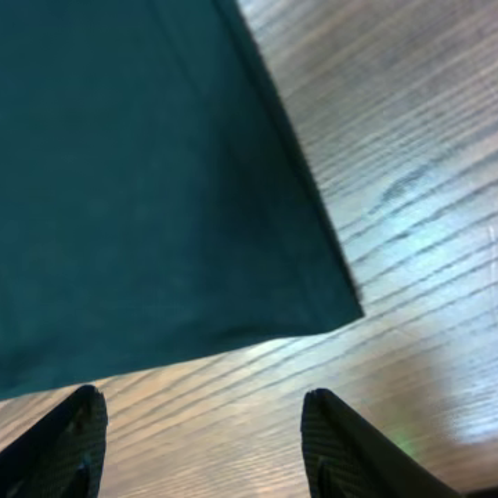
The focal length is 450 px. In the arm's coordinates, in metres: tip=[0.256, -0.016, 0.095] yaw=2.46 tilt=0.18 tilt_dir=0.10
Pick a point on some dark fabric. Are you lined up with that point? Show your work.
Dark fabric: pixel (47, 227)
Going straight down, the gripper lands at: (234, 205)
Gap right in the image ≈ -0.080 m
Gap up in the image ≈ -0.015 m
Image right, in the arm's axes = (cos(yaw), sin(yaw)) = (cos(2.46), sin(2.46)) = (-0.777, 0.630)
Image up, in the arm's axes = (-sin(yaw), cos(yaw)) = (-0.630, -0.777)
Move = gap right × image right + gap up × image up = -0.080 × (-0.777, 0.630) + (-0.015) × (-0.630, -0.777) = (0.072, -0.039) m
Target = tip + move = (0.256, -0.016) + (0.072, -0.039) = (0.328, -0.055) m
Distance to move = √(0.072² + (-0.039)²) = 0.082 m
Lined up (within 0.02 m)? 0.082 ≥ 0.02, so no
